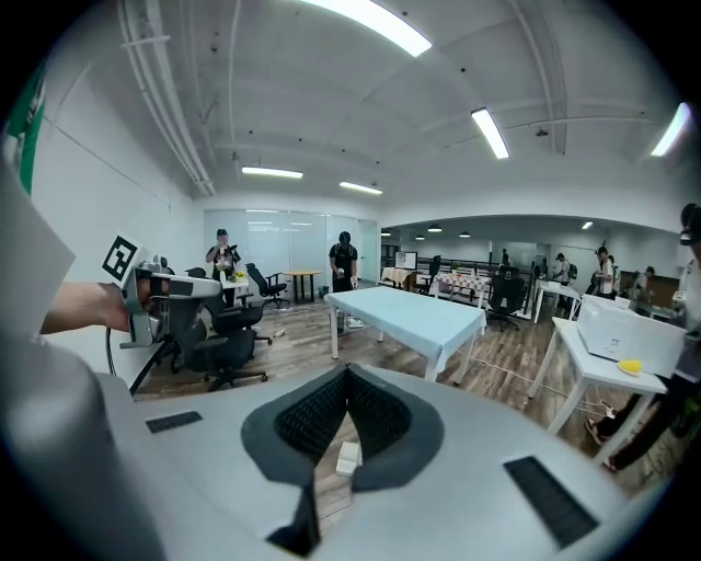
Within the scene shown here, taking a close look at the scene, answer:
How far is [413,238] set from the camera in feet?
21.034

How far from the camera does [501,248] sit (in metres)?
3.956

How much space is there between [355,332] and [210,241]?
3.788 meters

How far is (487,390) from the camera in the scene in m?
1.079

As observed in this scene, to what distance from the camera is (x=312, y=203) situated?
14.042 feet

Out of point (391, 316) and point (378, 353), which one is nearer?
point (391, 316)

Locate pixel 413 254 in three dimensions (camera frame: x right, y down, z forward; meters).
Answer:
(1.568, -0.688, 3.787)

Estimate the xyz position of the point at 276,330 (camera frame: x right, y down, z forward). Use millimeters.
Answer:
(-1101, 723, 2378)

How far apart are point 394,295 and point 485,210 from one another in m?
3.226

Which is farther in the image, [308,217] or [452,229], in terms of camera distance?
[452,229]

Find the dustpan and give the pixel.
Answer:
(346, 457)

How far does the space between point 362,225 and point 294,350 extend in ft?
15.753

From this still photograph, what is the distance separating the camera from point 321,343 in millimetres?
2067

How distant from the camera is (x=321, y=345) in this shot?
202.1 centimetres

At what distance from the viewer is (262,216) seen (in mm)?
3691

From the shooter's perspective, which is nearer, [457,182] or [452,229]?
[457,182]

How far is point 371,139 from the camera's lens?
2.882m

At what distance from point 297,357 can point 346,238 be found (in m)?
1.840
